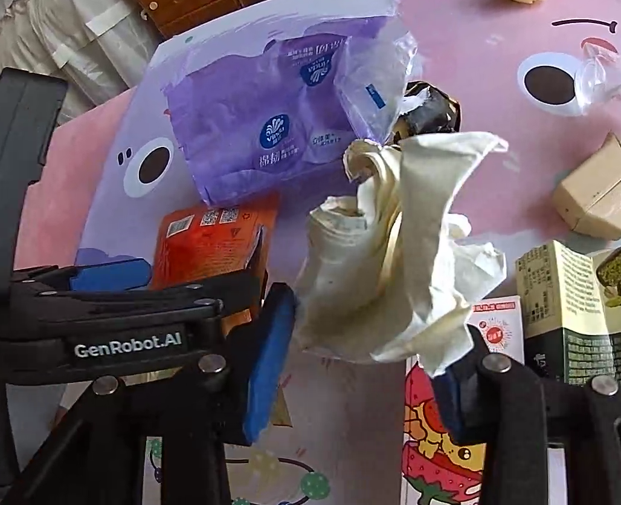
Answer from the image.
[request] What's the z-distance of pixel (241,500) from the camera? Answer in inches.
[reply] 7.4 in.
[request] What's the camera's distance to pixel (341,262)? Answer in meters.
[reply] 0.105 m.
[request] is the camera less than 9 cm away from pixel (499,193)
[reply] No.
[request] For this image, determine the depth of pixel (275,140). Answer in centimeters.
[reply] 20.5 cm.
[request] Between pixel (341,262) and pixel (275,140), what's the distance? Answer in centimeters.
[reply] 12.3 cm.
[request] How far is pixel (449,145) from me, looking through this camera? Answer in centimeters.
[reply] 8.8 cm.
